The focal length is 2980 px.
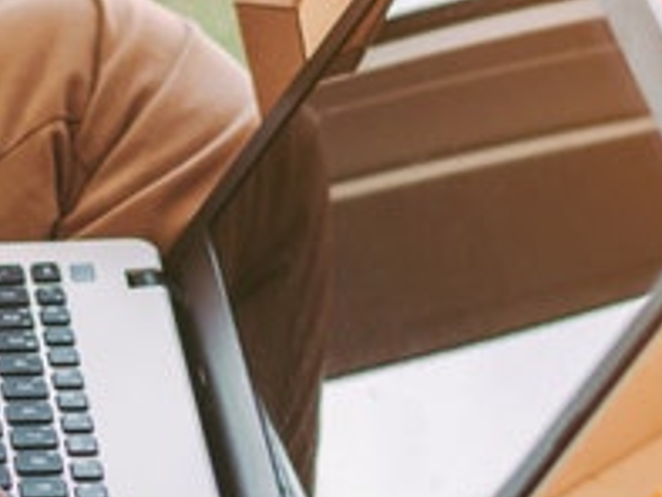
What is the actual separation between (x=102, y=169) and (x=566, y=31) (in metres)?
0.37

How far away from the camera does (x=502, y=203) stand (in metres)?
1.39

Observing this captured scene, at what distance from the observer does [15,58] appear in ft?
5.59

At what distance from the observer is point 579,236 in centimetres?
130

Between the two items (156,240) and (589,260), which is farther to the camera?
(156,240)

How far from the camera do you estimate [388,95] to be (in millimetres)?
1499

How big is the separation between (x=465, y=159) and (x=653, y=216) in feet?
0.70

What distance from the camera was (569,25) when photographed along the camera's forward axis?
4.60 feet

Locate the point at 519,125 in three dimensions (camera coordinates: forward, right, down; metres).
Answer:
(1.41, 0.09, -0.06)

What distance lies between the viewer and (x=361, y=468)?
1367 millimetres

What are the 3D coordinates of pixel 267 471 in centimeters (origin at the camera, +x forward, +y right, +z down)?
(139, -3, 10)

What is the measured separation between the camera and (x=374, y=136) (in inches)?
58.5

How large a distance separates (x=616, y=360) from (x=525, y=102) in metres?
0.28

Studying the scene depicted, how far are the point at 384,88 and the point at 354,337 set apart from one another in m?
0.15

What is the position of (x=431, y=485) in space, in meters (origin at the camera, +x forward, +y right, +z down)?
(1.31, 0.04, 0.10)

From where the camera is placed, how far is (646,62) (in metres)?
1.30

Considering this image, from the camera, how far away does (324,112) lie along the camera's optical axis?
1514 mm

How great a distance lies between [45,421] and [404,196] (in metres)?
0.20
